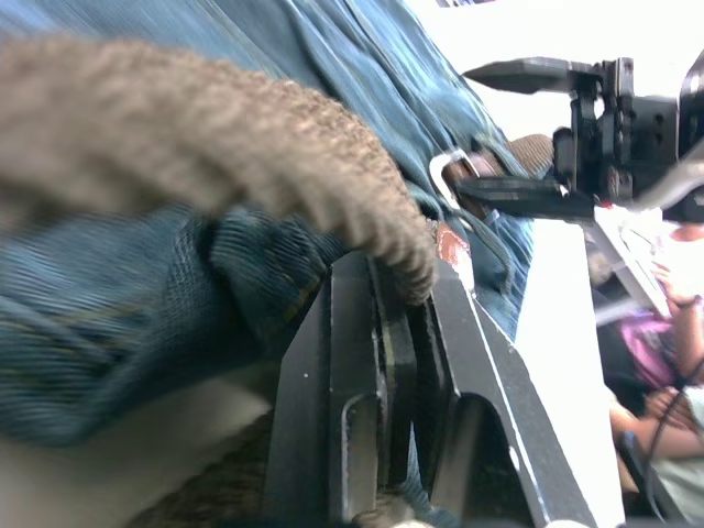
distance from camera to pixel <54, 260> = 8.2 centimetres.
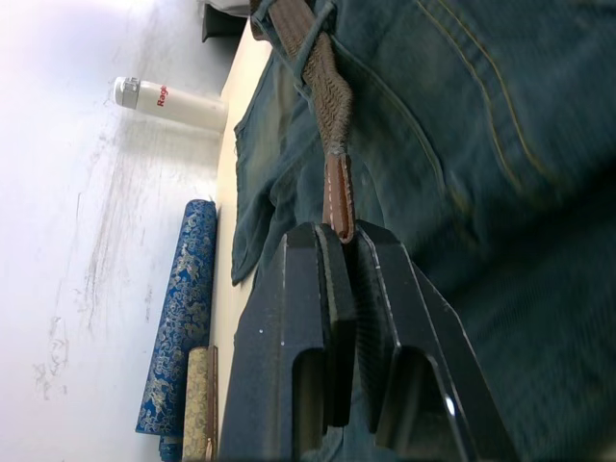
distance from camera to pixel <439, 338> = 6.1 centimetres.
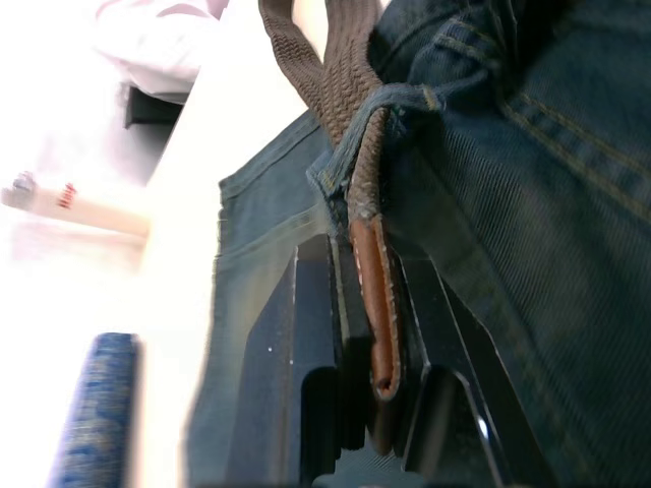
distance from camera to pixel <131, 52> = 67.2 centimetres.
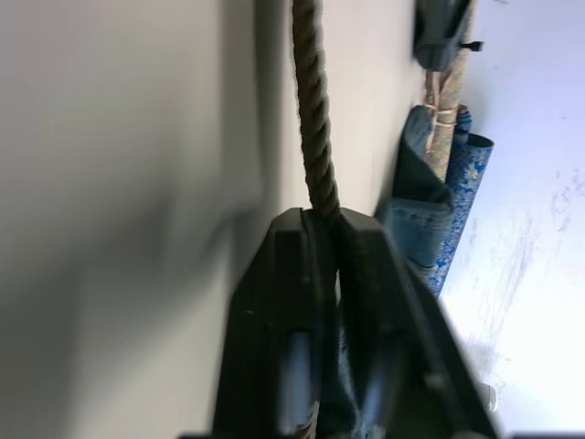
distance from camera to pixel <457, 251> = 69.8 centimetres.
